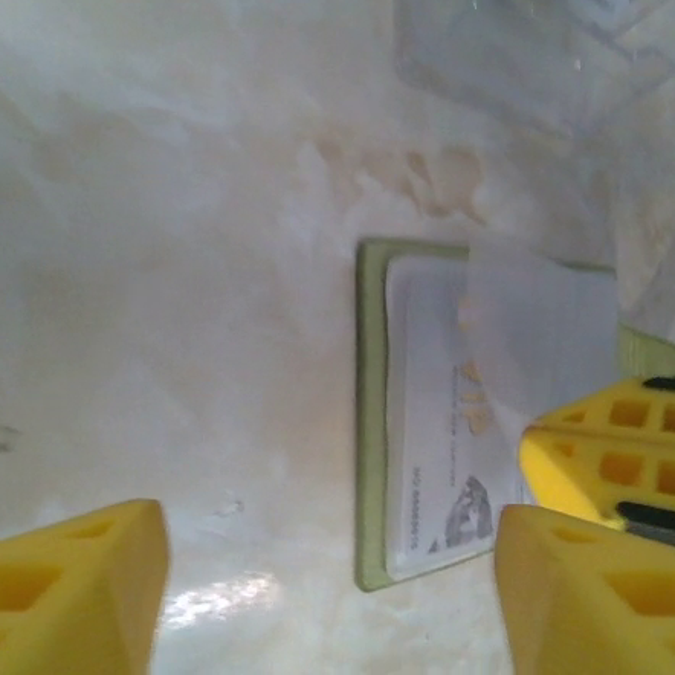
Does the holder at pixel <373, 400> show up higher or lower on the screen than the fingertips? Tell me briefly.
The holder at pixel <373, 400> is higher in the camera image.
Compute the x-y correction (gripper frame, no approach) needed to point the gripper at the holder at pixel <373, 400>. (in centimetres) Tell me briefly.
You'd move 1.3cm right and 3.3cm down.
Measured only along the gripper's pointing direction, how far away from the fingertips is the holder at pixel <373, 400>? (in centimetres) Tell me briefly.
About 8.5cm, forward only.
